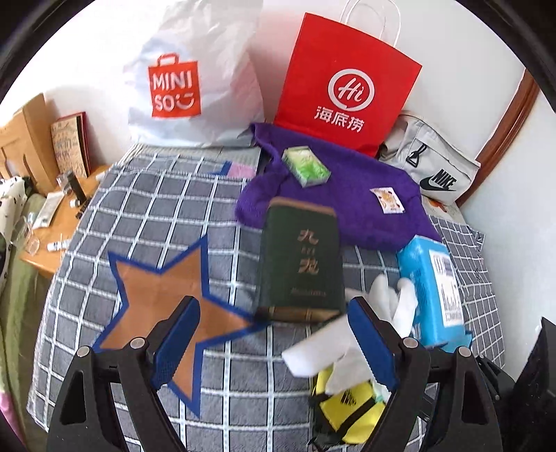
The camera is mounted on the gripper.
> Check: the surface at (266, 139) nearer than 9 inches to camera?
no
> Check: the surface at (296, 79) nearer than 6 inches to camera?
no
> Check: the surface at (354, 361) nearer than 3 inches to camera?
no
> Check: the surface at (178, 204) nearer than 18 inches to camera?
yes
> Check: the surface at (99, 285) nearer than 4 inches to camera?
no
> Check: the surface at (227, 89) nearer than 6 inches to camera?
no
